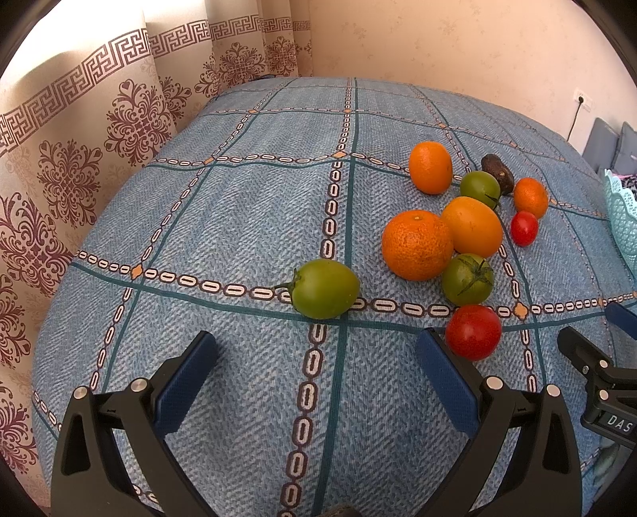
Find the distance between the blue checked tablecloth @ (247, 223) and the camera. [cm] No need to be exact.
16 cm
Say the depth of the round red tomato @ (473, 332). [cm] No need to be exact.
9 cm
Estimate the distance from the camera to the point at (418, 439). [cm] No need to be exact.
8 cm
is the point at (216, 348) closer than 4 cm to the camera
No
